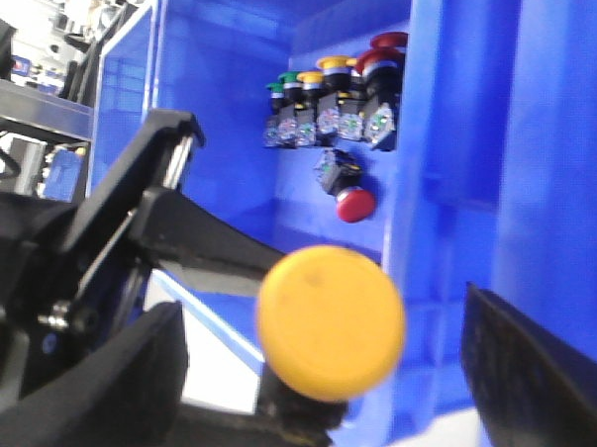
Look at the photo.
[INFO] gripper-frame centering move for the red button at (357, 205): Right: 1.4 inches, then down: 3.6 inches
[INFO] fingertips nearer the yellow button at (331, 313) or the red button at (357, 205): The yellow button
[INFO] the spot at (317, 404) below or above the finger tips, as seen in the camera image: Below
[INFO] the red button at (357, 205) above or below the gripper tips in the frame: Above
